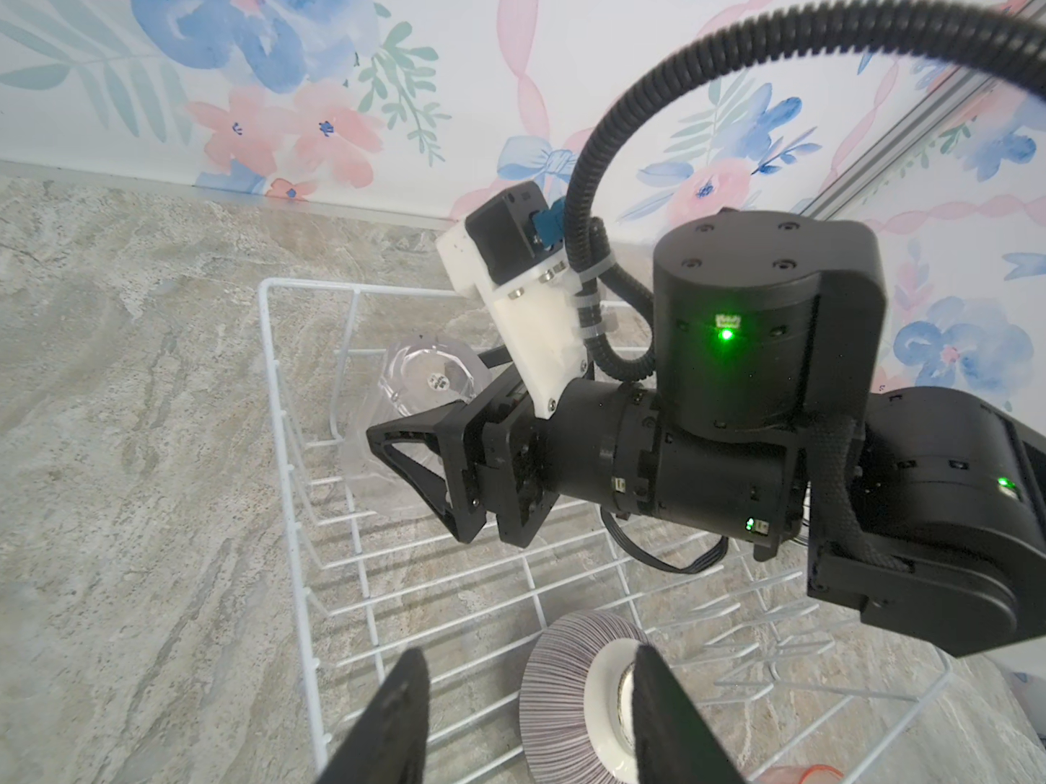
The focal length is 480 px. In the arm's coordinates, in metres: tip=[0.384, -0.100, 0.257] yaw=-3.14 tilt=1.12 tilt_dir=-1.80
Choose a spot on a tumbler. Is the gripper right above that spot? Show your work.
Tumbler: at (431, 381)
Where the gripper would land: (336, 728)
Gap right in the image ≈ 0.003 m
Gap up in the image ≈ 0.154 m
Image right, in the arm's axes = (cos(yaw), sin(yaw)) = (cos(-3.14), sin(-3.14)) = (-1.000, -0.002)
Image up, in the arm's axes = (-sin(yaw), cos(yaw)) = (0.002, -1.000)
Move = gap right × image right + gap up × image up = 0.003 × (-1.000, -0.002) + 0.154 × (0.002, -1.000) = (-0.003, -0.154) m
New position = tip + move = (0.384, -0.100) + (-0.003, -0.154) = (0.381, -0.254) m
Length of the move = √((-0.003)² + (-0.154)²) = 0.154 m
Lined up (within 0.02 m)? 0.154 ≥ 0.02, so no
